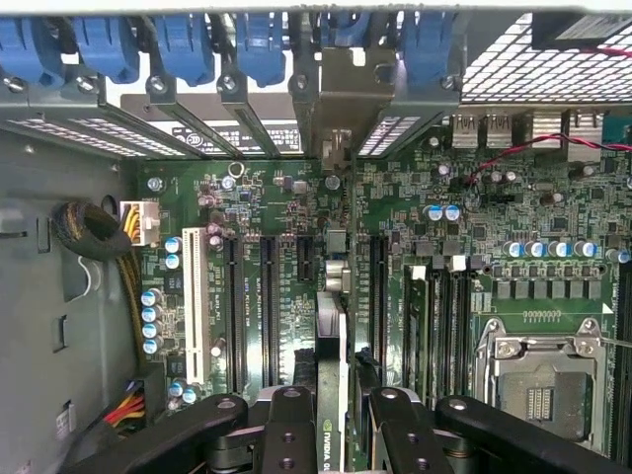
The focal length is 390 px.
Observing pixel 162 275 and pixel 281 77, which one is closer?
pixel 281 77

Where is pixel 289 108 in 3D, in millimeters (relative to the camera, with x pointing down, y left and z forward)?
(-43, 8, 124)

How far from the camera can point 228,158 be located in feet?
0.72

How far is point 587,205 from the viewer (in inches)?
8.58

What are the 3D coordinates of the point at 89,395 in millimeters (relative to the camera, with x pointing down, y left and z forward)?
(74, 108, 184)

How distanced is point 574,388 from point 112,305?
0.26 m

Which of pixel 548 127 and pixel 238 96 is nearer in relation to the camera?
pixel 238 96

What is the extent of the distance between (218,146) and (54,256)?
85 mm

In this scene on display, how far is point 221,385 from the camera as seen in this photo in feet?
0.73

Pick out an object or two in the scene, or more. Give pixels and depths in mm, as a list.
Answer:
- motherboard [474,197]: 217 mm
- blue retaining clips [262,44]: 95 mm

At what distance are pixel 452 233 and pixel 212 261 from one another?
0.447ft

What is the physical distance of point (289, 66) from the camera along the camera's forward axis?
0.11 metres

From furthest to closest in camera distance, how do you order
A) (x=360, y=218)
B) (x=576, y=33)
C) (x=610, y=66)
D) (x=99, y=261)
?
(x=360, y=218)
(x=99, y=261)
(x=610, y=66)
(x=576, y=33)

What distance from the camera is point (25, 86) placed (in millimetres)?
108

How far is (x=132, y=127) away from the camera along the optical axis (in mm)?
139

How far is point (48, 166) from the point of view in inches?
6.17

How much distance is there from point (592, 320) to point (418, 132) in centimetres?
16.4

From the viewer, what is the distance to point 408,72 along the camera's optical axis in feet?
0.33
